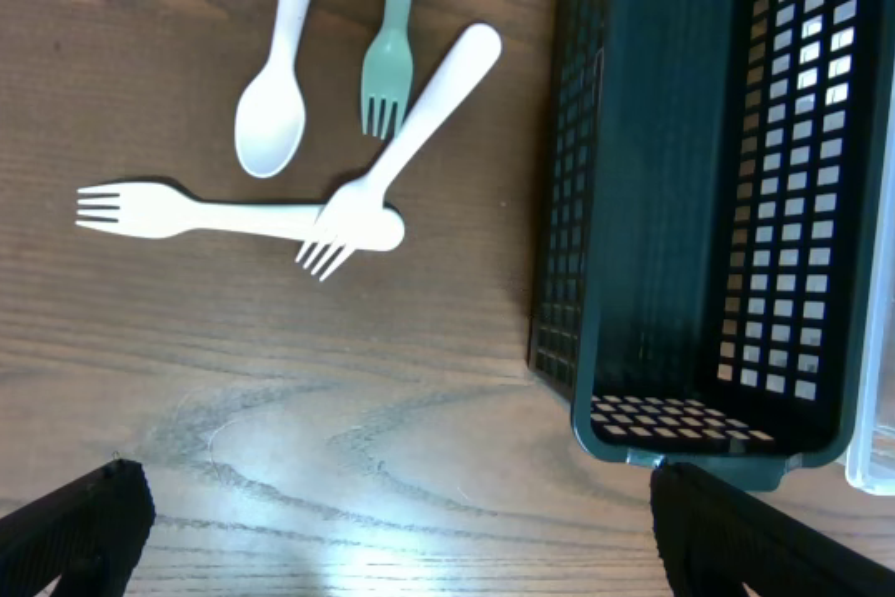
How far must I translate sideways so my jaws align with the dark basket at pixel (707, 414), in m? 0.157 metres right
How far must I translate sideways so my jaws align with the white spoon at pixel (268, 115), in m? 0.061 metres left
How far does the green fork at pixel (390, 67) sit from the gripper fingertips, in m? 0.234 metres
